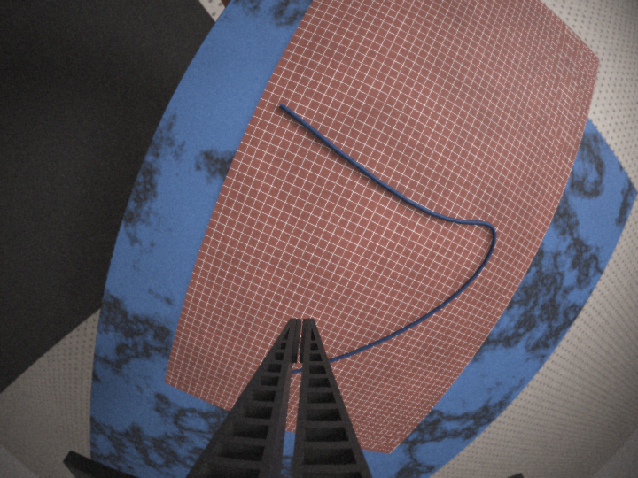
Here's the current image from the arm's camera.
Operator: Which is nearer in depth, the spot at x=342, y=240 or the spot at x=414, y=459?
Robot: The spot at x=342, y=240 sits closer.
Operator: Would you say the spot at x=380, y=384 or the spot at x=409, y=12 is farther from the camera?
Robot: That would be the spot at x=380, y=384.
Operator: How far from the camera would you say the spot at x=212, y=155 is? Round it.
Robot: It's roughly 25 centimetres from the lens.
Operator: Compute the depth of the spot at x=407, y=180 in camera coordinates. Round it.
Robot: It's about 25 centimetres away.
